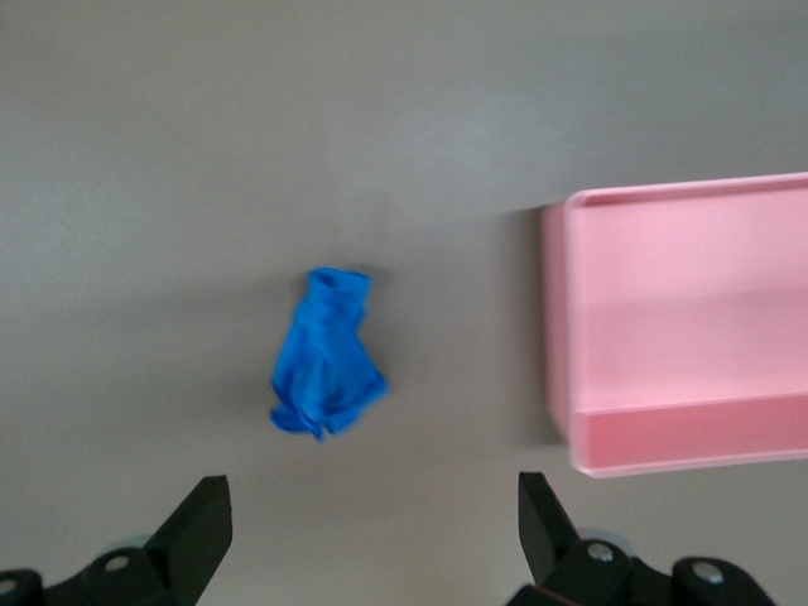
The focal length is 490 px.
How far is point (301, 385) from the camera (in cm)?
47.0
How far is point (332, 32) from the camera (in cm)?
43.9
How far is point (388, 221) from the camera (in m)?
0.47
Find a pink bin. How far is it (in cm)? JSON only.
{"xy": [677, 283], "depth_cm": 49.0}
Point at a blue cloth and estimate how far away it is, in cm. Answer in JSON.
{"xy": [326, 379], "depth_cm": 47.3}
